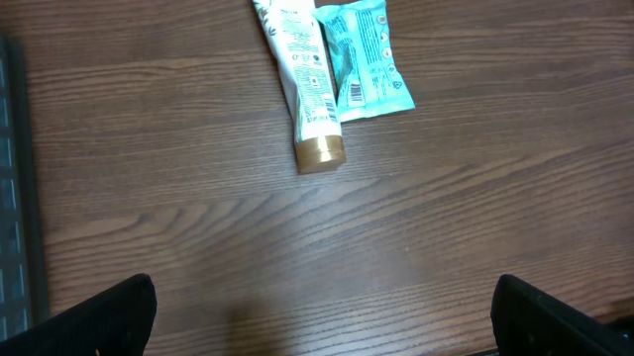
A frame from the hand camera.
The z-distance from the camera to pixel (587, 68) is forty centimetres.
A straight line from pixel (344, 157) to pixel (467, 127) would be sixteen centimetres long.
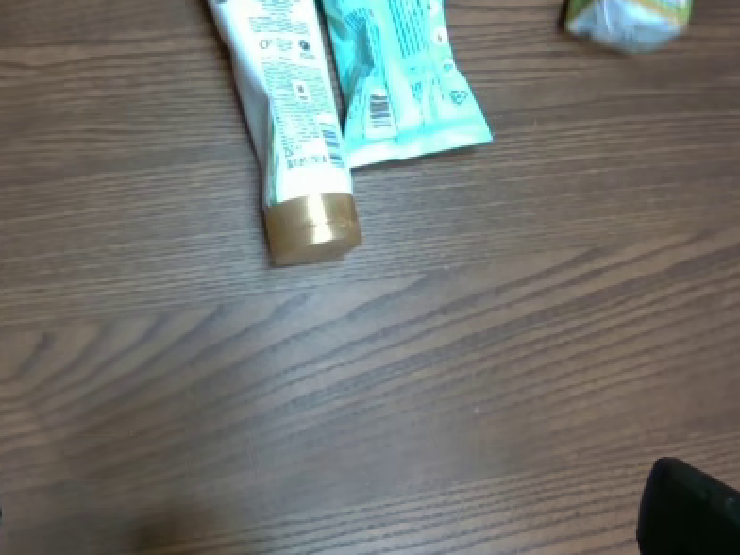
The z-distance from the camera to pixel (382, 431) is thirty-five centimetres.
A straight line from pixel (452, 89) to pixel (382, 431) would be twenty centimetres long.
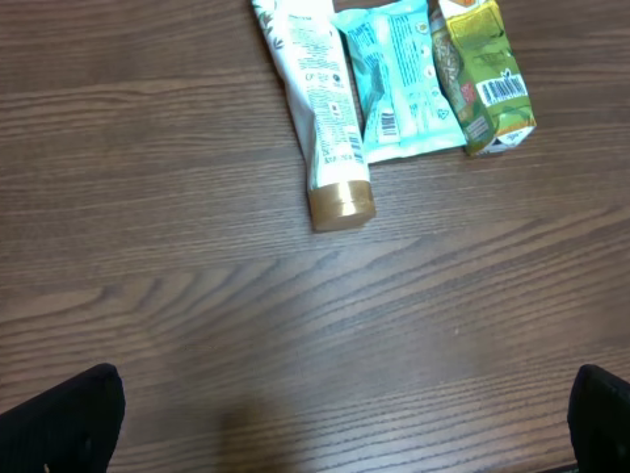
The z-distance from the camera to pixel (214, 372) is thirty-three centimetres.
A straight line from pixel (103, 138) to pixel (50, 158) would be four centimetres long.
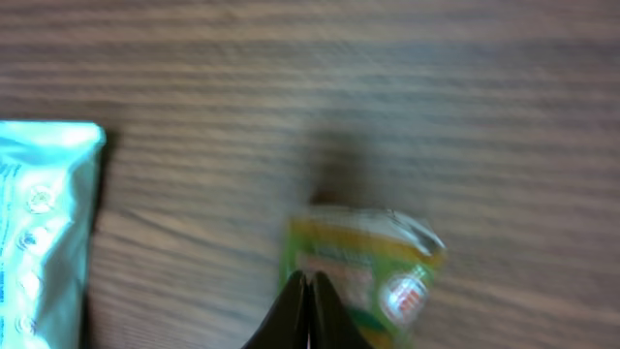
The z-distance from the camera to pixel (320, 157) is fifteen centimetres.
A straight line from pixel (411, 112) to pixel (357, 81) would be three centimetres long.
